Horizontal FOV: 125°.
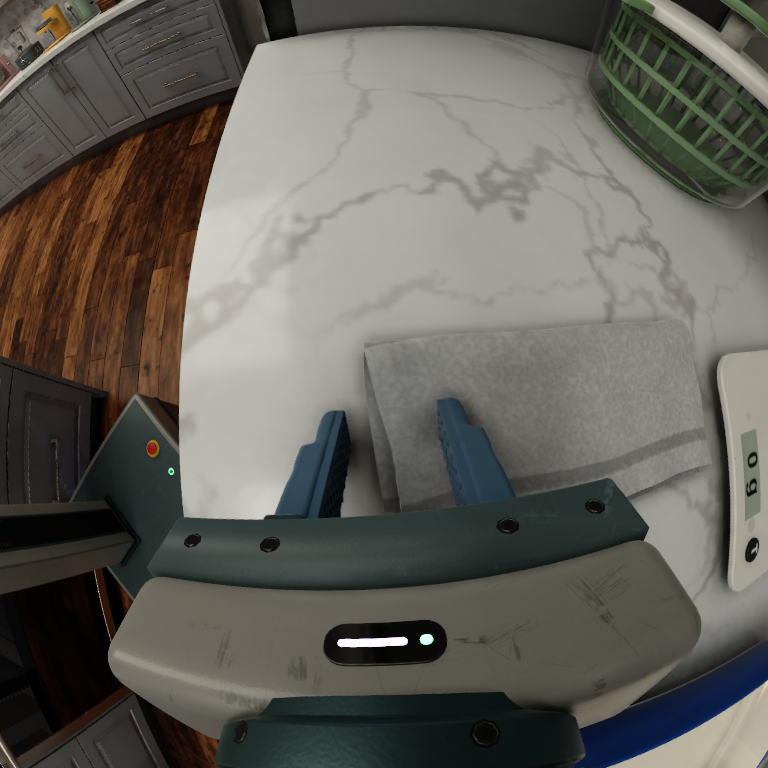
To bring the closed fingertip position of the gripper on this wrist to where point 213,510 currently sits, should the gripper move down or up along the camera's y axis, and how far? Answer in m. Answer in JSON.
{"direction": "down", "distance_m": 0.049}

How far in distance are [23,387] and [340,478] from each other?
4.044 feet

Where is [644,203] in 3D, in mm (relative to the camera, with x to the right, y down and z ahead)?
(210, -145, 203)

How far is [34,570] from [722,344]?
3.569 feet

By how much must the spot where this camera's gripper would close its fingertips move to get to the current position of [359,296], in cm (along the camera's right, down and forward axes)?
(-1.7, -6.6, 2.4)

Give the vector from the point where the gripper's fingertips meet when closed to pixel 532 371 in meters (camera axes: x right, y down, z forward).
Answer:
(0.069, -0.024, 0.000)

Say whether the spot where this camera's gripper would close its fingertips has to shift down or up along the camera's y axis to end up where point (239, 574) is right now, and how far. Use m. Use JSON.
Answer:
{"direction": "down", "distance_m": 0.020}

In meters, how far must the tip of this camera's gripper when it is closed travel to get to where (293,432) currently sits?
0.051

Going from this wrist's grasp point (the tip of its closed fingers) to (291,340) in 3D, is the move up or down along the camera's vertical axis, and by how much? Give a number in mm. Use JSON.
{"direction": "up", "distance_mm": 41}

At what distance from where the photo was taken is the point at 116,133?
56.10 inches

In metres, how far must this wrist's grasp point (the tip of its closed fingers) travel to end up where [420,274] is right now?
0.085

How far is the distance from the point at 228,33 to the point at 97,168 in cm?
123.9

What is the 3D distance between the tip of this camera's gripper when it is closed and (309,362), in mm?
54

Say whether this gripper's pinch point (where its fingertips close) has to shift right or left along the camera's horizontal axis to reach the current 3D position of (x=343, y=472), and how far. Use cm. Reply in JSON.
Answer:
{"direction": "left", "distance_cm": 2.0}

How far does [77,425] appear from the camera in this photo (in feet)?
3.048

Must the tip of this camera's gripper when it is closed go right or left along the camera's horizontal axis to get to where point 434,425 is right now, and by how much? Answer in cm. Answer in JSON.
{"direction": "right", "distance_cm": 2.0}

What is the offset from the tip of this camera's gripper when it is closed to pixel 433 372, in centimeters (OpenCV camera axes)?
(1.9, -2.4, 0.1)

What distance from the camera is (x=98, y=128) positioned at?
4.177 feet

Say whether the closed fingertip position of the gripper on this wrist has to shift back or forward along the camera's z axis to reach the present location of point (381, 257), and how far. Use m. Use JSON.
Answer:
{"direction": "forward", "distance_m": 0.029}

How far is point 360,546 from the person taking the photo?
66mm
